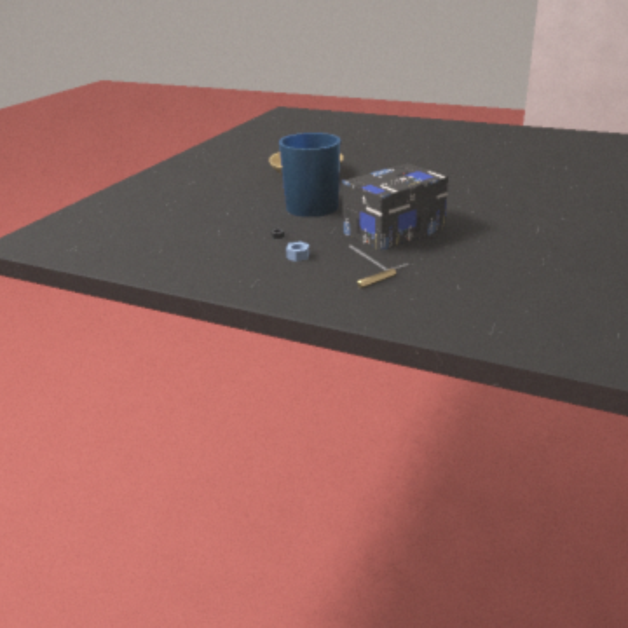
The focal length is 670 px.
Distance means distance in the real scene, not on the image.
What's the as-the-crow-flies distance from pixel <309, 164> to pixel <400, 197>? About 0.152 m
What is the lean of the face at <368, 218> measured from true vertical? About 0°
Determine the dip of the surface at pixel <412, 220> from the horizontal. About 90°
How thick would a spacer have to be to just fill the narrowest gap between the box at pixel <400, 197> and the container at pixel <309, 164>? About 0.063 m
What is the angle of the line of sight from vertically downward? About 60°
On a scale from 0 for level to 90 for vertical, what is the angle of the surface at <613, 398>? About 90°
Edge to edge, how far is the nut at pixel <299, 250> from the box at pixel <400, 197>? About 0.074 m
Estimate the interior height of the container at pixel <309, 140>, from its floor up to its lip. About 0.094 m
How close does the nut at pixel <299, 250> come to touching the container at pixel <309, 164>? About 0.116 m
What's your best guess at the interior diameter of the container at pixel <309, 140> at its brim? About 0.078 m
